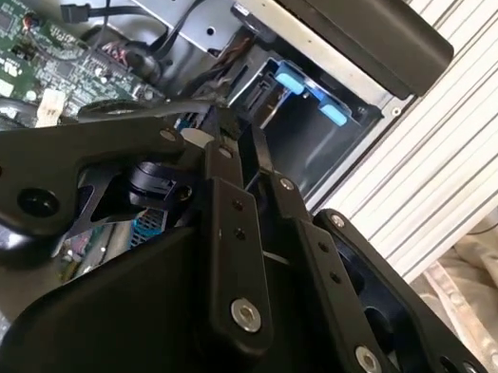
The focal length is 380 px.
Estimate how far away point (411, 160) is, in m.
0.398
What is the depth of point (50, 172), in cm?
7.5
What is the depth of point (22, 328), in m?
0.052
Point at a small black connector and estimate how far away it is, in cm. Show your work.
Position in the image: (75, 13)
Edges: (61, 13), (89, 13)
Span in the image = 89 − 61 = 28 px
True span ≈ 2.0 cm
Distance = focal length × true span / span in the image = 380 × 2.0 / 28 = 27.1 cm
